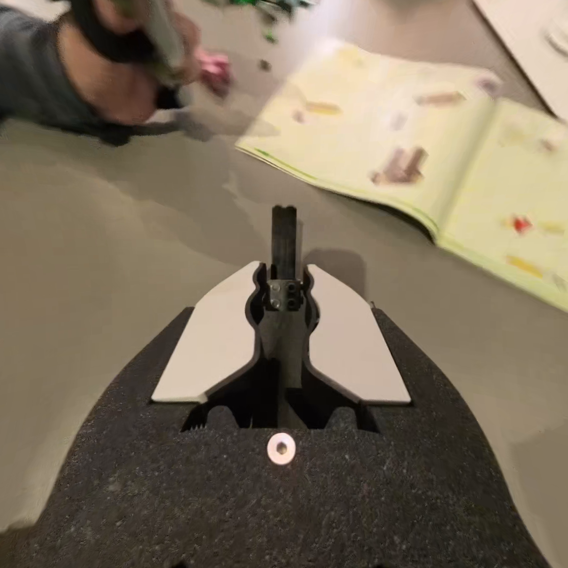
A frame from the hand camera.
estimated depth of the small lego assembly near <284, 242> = 15 cm
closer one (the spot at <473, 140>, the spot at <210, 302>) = the spot at <210, 302>
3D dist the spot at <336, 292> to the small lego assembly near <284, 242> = 6 cm
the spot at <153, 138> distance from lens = 22 cm
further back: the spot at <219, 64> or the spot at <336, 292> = the spot at <219, 64>
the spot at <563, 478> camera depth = 15 cm
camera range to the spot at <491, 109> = 21 cm
